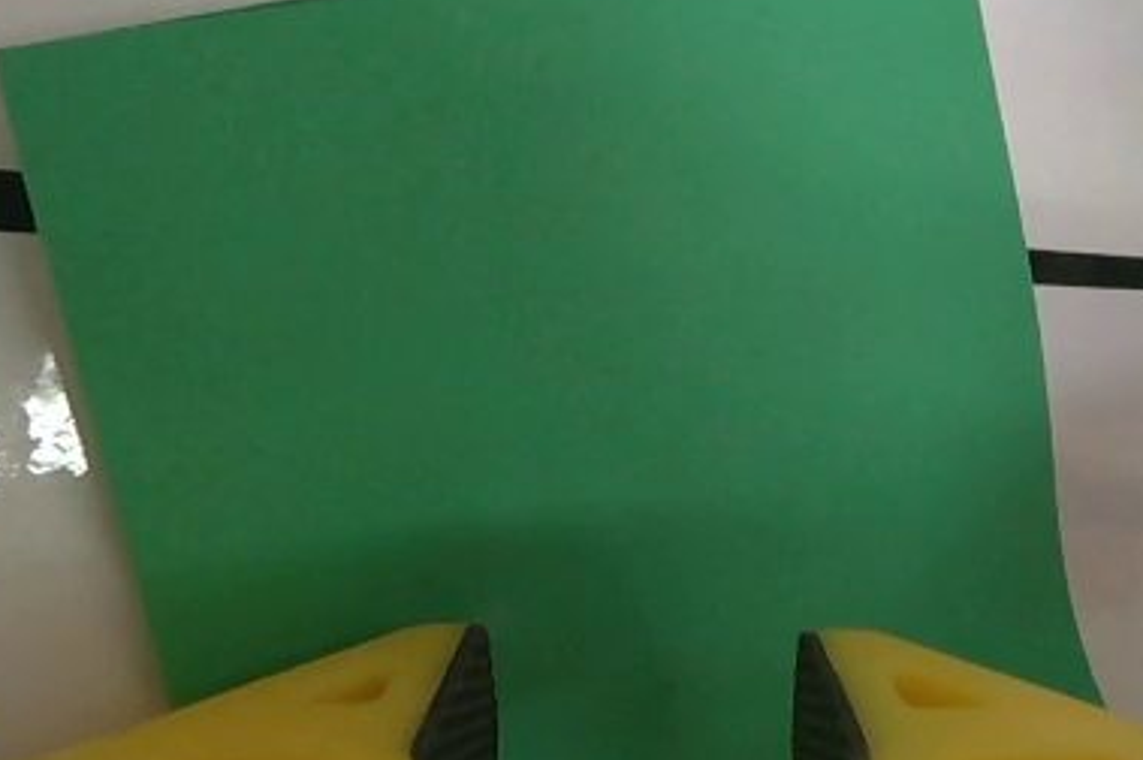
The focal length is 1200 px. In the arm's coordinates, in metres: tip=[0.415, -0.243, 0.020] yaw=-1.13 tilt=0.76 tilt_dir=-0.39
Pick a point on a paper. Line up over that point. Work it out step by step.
Paper: pixel (547, 336)
Going straight down, the gripper lands at: (585, 654)
Gap right in the image ≈ -0.004 m
Gap up in the image ≈ 0.027 m
Image right, in the arm's axes = (cos(yaw), sin(yaw)) = (cos(-1.13), sin(-1.13)) = (0.427, -0.904)
Image up, in the arm's axes = (-sin(yaw), cos(yaw)) = (0.904, 0.427)
Move = gap right × image right + gap up × image up = -0.004 × (0.427, -0.904) + 0.027 × (0.904, 0.427) = (0.023, 0.015) m
New position = tip + move = (0.415, -0.243) + (0.023, 0.015) = (0.438, -0.228) m
Length of the move = √(0.023² + 0.015²) = 0.027 m
Lined up before the move (within 0.02 m)? 0.027 ≥ 0.02, so no
